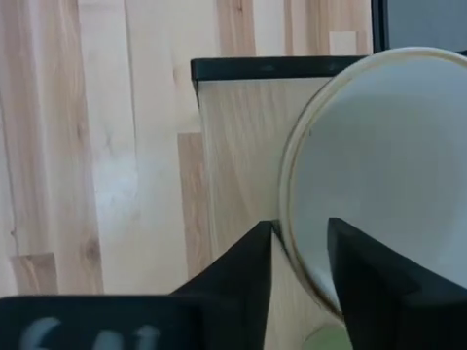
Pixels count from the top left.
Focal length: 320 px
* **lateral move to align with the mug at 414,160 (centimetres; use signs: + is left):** -5
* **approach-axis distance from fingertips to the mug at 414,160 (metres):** 0.03
